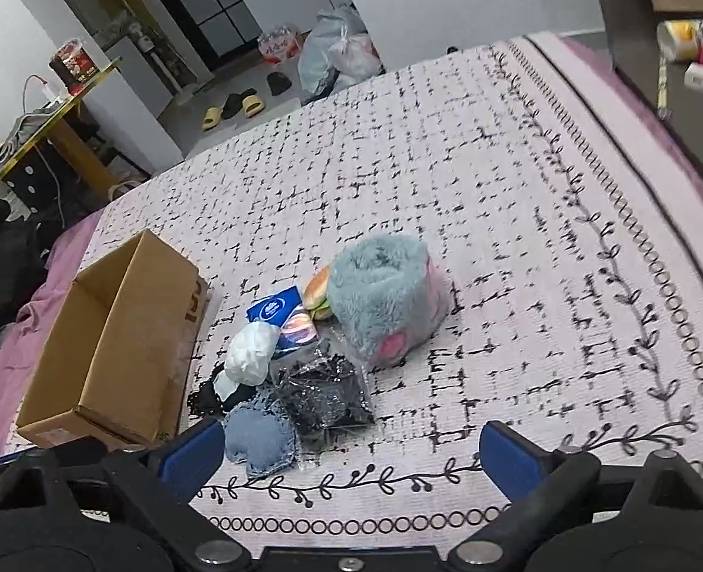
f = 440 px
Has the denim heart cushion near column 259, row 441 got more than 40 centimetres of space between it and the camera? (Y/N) N
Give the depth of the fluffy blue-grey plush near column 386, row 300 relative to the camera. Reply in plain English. It's 28.3 centimetres away.
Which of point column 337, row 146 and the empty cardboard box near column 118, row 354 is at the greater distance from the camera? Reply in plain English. Point column 337, row 146 is further away.
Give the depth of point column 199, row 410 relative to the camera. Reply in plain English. Estimated at 33.6 centimetres.
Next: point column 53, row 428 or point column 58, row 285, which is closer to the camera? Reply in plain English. Should be point column 53, row 428.
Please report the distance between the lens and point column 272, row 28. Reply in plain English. Estimated at 245.3 centimetres.
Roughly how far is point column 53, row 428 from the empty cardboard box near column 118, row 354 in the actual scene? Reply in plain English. approx 9.0 centimetres
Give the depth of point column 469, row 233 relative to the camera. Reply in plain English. 37.4 centimetres.
